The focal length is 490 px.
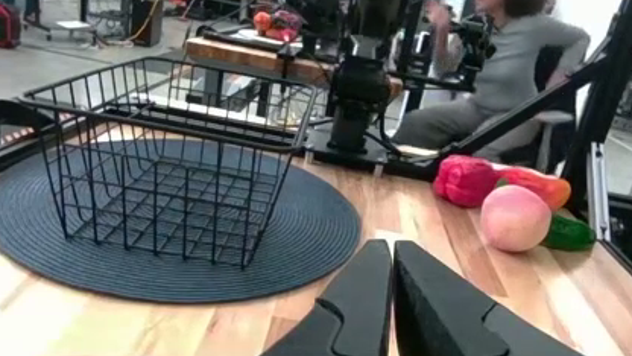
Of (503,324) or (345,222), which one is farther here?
(345,222)

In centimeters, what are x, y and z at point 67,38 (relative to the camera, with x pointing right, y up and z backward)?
(-269.9, 151.9, -556.9)

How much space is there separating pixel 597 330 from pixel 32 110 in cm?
68.0

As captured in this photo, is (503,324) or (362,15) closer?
(503,324)

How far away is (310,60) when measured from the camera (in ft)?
5.934

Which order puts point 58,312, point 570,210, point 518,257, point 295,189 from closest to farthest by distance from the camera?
point 58,312 < point 518,257 < point 295,189 < point 570,210

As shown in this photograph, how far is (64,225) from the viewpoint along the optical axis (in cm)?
46.2

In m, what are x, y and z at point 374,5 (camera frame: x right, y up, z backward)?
(0.078, 0.226, -0.640)

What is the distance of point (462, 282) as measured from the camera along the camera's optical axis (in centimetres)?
8.1

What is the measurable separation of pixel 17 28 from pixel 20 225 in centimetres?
533.6

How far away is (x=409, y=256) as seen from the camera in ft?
0.309

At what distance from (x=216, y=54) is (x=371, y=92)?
1.186m

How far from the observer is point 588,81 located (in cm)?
69.2

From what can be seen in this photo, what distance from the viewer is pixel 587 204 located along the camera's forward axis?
2.389ft

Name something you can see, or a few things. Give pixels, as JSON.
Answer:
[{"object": "seated person", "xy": [511, 46]}]

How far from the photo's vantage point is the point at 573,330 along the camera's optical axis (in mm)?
441

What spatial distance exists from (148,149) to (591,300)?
0.576 meters

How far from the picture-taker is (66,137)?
2.191 feet
